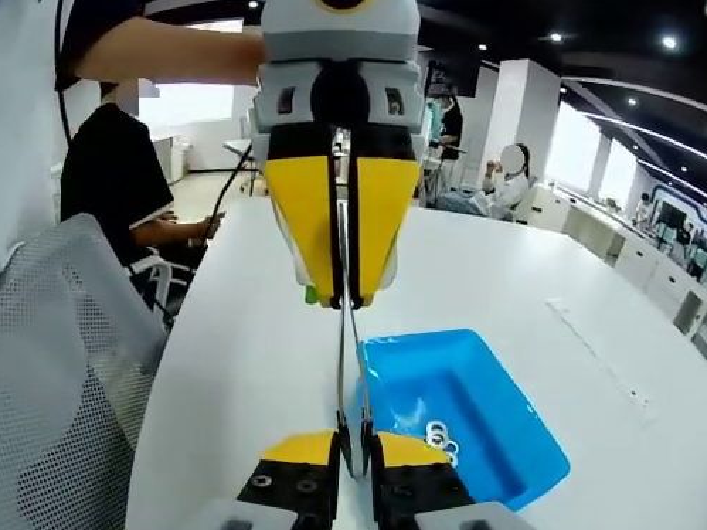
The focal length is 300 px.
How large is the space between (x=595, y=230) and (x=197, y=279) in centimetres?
335.3

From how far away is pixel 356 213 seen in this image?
0.300 feet

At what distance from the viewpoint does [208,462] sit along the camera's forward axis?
165 mm

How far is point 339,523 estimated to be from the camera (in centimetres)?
14.2

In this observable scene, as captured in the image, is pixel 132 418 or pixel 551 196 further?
pixel 551 196

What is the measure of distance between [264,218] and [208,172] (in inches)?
164.02

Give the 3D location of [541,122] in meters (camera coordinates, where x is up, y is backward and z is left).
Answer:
(2.079, -3.244, -2.585)

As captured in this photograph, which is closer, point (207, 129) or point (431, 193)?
point (431, 193)

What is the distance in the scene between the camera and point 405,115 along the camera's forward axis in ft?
0.37

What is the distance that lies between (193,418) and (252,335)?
0.12 m

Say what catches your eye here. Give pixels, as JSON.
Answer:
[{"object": "tweezers", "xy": [343, 376]}]

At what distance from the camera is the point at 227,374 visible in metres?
0.24

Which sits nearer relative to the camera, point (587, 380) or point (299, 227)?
point (299, 227)

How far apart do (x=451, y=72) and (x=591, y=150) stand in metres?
4.46

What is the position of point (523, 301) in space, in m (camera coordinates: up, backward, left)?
(-0.054, -0.443, -0.285)

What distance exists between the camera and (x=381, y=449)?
3.41 inches

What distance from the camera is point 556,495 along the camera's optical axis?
15.4 cm

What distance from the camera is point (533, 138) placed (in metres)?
3.35
